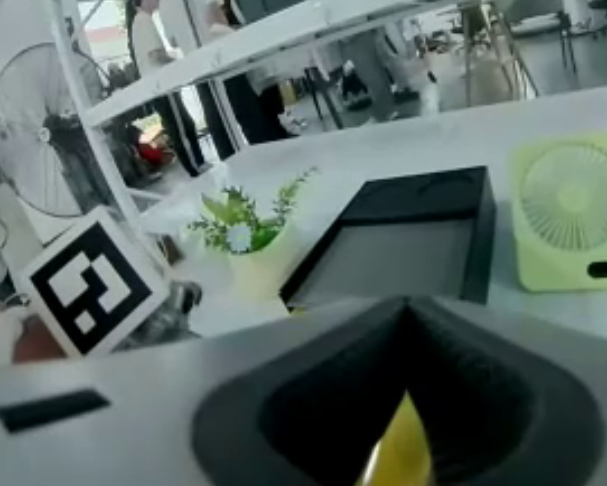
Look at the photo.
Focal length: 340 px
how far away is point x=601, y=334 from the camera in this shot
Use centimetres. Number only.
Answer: 24
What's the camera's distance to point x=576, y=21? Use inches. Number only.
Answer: 108
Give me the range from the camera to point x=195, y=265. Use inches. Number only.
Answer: 29
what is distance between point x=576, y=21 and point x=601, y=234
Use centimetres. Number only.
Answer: 490
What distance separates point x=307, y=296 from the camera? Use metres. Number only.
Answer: 0.39
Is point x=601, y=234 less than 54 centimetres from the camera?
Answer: Yes
